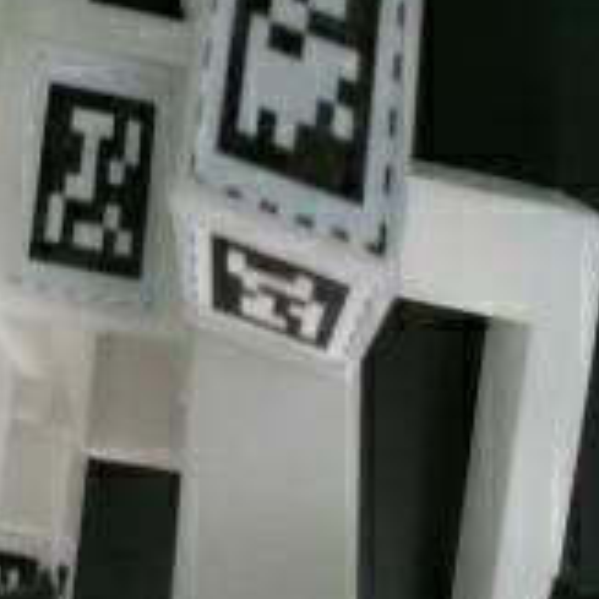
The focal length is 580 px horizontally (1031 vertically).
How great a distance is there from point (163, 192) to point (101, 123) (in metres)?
0.014

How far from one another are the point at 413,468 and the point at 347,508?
124mm

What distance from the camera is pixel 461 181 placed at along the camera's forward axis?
17.3cm

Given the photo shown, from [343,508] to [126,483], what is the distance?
134mm

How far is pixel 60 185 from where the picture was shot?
101mm

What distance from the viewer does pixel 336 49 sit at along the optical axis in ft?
0.258

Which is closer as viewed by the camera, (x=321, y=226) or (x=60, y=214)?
(x=321, y=226)

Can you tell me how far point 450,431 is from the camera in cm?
21.3

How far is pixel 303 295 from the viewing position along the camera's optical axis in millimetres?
84

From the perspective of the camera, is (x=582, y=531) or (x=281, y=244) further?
(x=582, y=531)

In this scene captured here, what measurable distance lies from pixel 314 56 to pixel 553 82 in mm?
147

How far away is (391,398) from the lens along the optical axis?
211 millimetres

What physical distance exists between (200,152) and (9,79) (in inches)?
2.02

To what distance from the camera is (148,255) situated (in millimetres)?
101

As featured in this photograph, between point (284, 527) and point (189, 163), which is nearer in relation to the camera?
point (189, 163)

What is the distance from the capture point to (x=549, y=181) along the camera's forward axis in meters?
0.203

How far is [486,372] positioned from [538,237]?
39 mm

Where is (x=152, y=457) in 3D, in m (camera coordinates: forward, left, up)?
(0.189, 0.049, -0.029)

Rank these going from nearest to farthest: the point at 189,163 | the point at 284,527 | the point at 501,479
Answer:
the point at 189,163 < the point at 284,527 < the point at 501,479

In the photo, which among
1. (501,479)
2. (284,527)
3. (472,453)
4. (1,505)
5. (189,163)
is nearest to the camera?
(189,163)

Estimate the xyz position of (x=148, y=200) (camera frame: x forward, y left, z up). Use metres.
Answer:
(0.103, 0.027, 0.010)

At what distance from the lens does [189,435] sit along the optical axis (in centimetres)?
9.5

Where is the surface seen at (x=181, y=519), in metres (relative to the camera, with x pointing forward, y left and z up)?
(0.093, 0.019, -0.020)
